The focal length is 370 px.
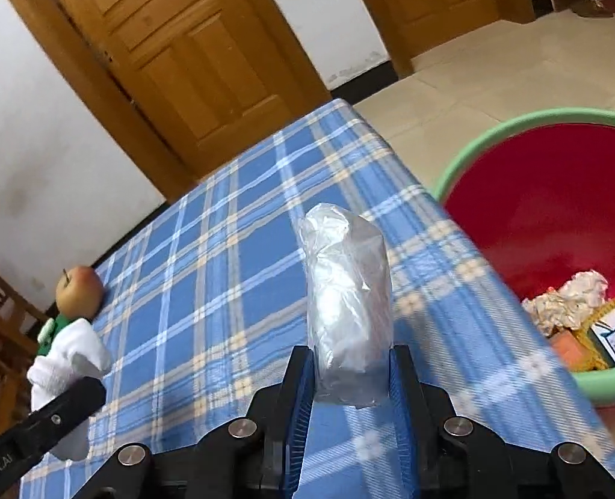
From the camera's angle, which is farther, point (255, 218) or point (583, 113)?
point (255, 218)

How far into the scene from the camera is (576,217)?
30.6 centimetres

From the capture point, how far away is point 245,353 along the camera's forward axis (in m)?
0.238

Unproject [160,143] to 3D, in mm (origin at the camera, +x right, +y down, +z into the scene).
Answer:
(-823, -581, 1897)

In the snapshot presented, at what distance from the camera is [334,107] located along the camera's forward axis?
1.419ft

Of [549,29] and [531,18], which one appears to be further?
[531,18]

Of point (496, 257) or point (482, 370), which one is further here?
point (496, 257)

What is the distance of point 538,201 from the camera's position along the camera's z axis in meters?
0.307

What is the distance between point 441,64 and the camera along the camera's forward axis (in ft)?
5.386

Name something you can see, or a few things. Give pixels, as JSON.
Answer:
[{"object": "crumpled clear plastic bag", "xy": [346, 306]}]

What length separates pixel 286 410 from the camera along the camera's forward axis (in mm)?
83

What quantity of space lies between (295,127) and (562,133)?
1.006 ft

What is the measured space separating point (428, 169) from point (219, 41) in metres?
1.265

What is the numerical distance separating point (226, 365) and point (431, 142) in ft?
3.981

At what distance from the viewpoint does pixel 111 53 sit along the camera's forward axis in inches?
62.04

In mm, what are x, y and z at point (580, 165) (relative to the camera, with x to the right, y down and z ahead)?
(243, -80, 264)

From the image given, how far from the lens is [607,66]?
3.343ft

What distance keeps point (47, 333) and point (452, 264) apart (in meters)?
0.484
